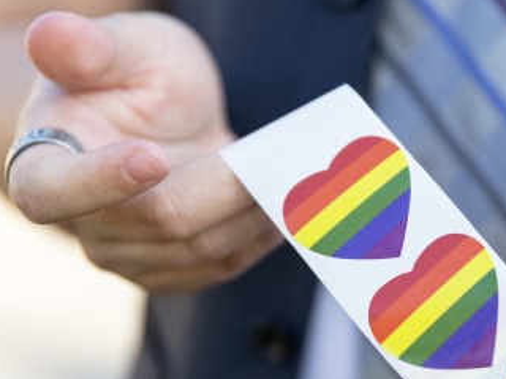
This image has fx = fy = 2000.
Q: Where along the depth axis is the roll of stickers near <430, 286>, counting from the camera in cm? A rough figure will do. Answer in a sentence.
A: The depth is 58 centimeters.
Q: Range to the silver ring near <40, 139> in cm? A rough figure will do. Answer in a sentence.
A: I'd say 61 centimeters.
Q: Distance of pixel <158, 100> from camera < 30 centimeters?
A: No
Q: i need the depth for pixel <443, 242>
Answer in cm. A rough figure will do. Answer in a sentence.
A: The camera is 58 centimeters from pixel <443, 242>.
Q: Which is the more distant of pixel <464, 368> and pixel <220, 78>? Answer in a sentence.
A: The farther one is pixel <220, 78>.
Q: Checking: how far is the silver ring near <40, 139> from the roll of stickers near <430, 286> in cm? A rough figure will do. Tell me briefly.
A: Straight line: 13 centimeters.
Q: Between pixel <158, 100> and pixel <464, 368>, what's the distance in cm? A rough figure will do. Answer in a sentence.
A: The distance is about 16 centimeters.
